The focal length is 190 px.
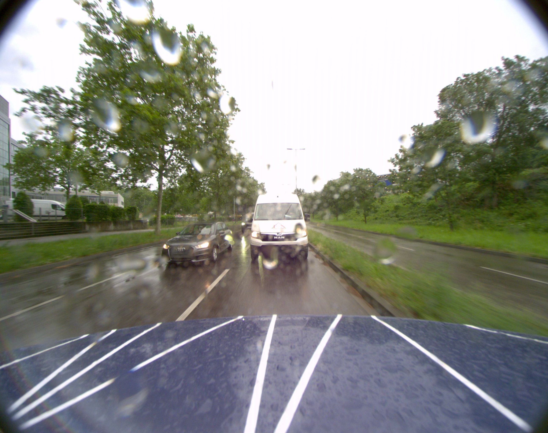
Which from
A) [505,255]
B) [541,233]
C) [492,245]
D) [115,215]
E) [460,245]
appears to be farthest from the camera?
[115,215]

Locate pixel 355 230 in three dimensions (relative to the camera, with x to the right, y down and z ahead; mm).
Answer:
(9978, 1523, 23914)

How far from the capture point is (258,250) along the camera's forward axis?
6.02 meters

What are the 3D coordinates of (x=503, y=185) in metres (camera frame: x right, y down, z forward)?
(22.96, -3.30, 19.36)

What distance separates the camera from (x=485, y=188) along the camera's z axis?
1827 cm

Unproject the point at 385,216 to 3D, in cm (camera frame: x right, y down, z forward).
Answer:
(1906, -38, 3313)

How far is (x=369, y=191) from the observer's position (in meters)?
28.4

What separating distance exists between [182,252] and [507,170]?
87.6 ft

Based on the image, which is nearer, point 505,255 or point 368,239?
point 505,255

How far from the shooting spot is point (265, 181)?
70.4m

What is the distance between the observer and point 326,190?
43.7 metres

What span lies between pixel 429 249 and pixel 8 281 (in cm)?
1889

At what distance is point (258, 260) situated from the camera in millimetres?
6104

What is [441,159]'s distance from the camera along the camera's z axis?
13811 millimetres

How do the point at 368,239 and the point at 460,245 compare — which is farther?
the point at 368,239

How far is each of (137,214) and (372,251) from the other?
28.9 metres

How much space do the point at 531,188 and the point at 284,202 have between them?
2410cm

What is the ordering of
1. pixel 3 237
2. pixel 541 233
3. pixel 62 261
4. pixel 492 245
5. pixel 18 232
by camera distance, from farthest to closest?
pixel 18 232 → pixel 3 237 → pixel 541 233 → pixel 492 245 → pixel 62 261

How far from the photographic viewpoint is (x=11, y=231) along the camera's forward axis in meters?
13.9

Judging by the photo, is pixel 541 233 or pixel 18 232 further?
pixel 18 232

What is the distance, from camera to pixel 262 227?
6.50 m

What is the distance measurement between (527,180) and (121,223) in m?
41.9

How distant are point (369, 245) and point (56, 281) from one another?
42.5 feet
